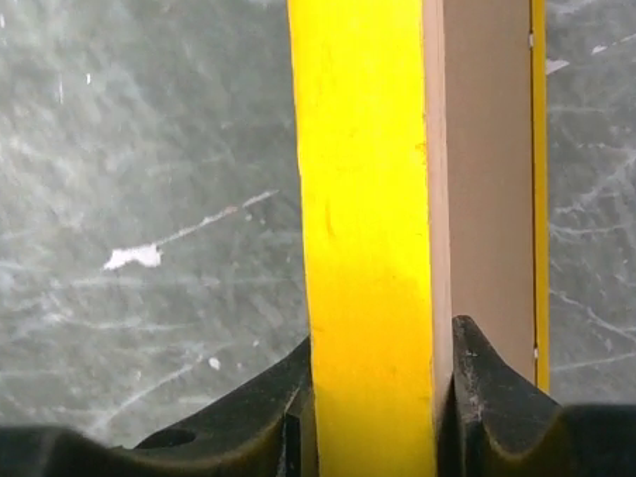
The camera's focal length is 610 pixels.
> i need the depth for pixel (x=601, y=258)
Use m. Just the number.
0.411
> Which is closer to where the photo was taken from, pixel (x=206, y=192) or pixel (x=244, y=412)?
pixel (x=244, y=412)
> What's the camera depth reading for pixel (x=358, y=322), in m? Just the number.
0.088
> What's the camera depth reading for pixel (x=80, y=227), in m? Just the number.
0.399
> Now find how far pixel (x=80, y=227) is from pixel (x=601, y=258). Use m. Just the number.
0.344
